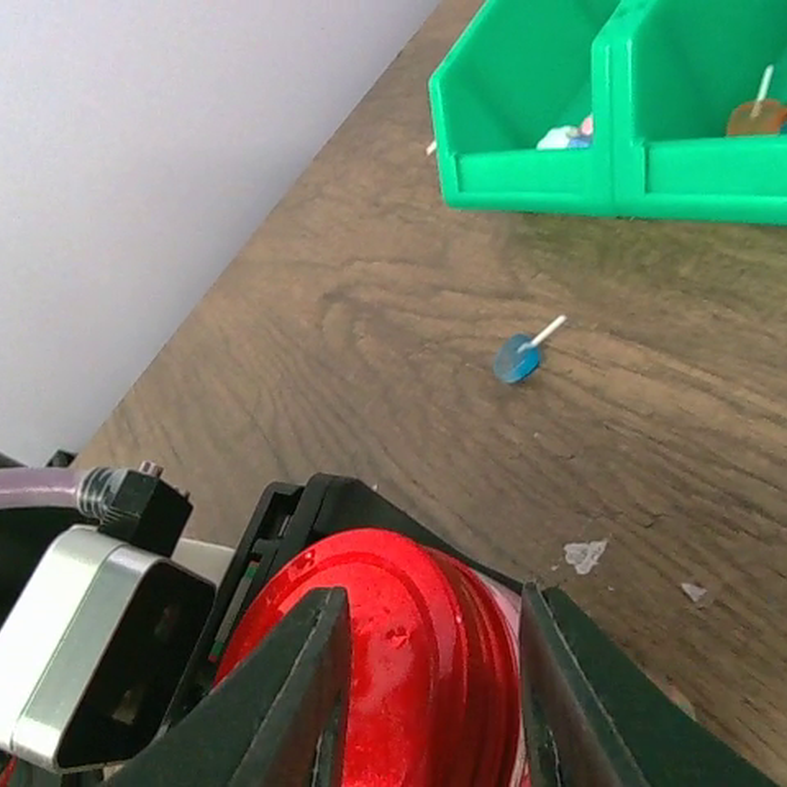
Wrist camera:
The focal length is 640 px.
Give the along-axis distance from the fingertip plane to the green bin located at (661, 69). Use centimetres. 20.8 centimeters
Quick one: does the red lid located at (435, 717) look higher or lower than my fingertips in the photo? lower
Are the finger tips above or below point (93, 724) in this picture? above
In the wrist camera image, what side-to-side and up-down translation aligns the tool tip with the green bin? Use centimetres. right by 8.9 centimeters and up by 8.1 centimeters
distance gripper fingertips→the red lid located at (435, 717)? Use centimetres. 1.4 centimeters
